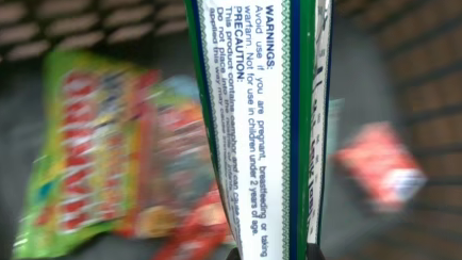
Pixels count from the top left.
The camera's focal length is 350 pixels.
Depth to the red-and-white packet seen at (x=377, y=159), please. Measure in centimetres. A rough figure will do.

Looks like 33 centimetres.

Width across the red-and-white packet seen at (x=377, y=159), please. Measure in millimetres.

79 millimetres

